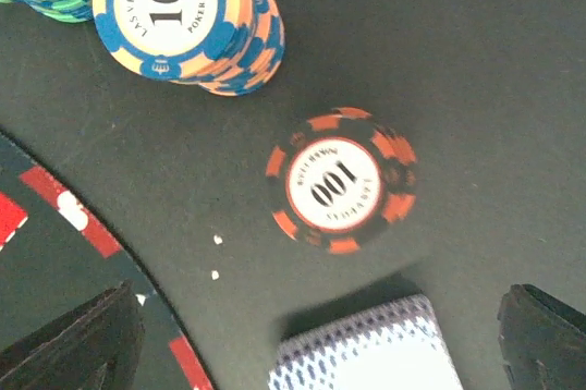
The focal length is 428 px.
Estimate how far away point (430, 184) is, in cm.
16.4
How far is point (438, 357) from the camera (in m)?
0.149
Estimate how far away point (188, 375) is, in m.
0.166
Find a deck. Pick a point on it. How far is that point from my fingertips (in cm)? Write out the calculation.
Where the fingertips would meet: pixel (319, 309), depth ≈ 9.6 cm
Deck: pixel (372, 371), depth ≈ 14.8 cm
Forward = object depth − fingertip depth = 14.8 − 9.6 = 5.2 cm
Right of the fingertips ≈ 2.0 cm
Down from the fingertips ≈ 4.1 cm
Straight-line distance = √(forward² + right² + down²) = √(5.2² + 2.0² + 4.1²) = 6.9 cm
